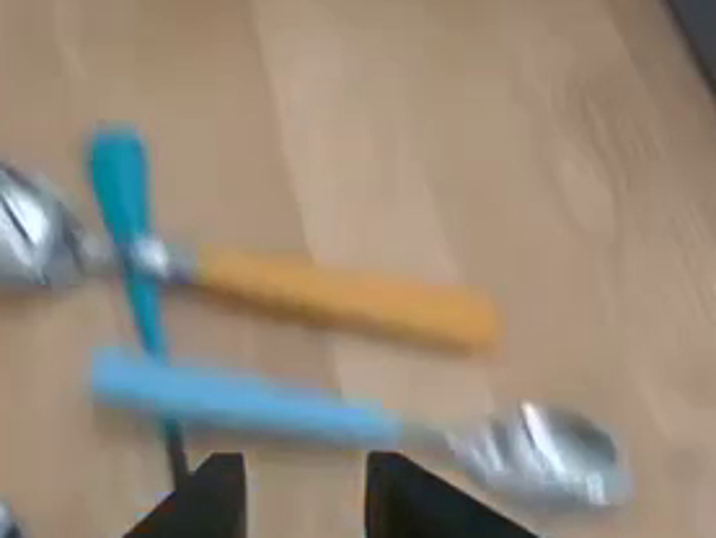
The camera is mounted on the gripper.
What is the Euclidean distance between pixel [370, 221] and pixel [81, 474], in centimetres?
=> 12.6 centimetres
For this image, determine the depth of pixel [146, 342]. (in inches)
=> 9.7 inches
